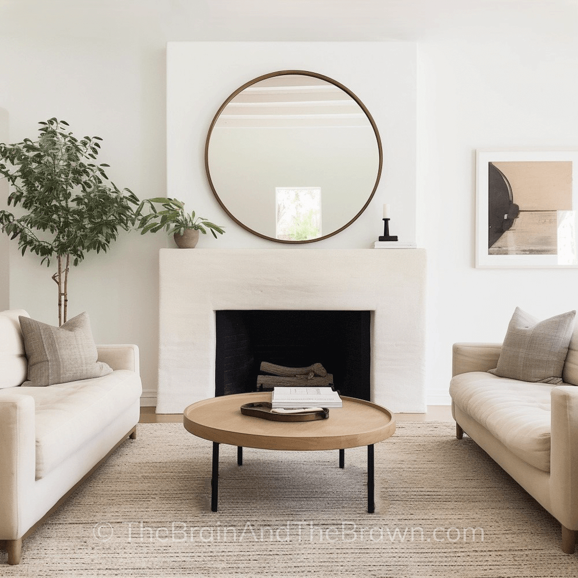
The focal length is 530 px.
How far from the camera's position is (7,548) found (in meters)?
1.71

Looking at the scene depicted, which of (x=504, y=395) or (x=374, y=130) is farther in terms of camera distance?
(x=374, y=130)

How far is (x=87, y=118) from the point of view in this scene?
4020 mm

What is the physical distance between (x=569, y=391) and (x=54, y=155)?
346 centimetres

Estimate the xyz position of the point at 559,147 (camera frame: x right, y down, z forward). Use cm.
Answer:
(205, -107, 403)

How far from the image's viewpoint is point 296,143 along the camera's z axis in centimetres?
388

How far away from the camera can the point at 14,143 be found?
400 centimetres

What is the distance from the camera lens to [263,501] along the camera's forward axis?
2.20m

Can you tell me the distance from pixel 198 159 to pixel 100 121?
83 cm

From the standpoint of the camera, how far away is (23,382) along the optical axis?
2.67 m

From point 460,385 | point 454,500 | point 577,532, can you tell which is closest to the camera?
point 577,532

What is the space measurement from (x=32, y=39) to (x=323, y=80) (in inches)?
87.0

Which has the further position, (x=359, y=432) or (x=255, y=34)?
(x=255, y=34)

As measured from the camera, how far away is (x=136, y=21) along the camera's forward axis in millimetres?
3975

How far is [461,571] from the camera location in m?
1.68

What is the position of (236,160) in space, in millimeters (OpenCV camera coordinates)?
(-387, -940, 3895)

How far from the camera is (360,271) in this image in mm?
3771

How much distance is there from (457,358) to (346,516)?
4.63 ft

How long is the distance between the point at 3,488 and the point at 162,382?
2082 millimetres

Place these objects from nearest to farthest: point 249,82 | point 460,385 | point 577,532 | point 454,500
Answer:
point 577,532, point 454,500, point 460,385, point 249,82

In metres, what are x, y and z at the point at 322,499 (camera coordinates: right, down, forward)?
(0.14, 0.88, 2.23)

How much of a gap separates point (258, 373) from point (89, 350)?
1.57 meters

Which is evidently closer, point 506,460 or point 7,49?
point 506,460
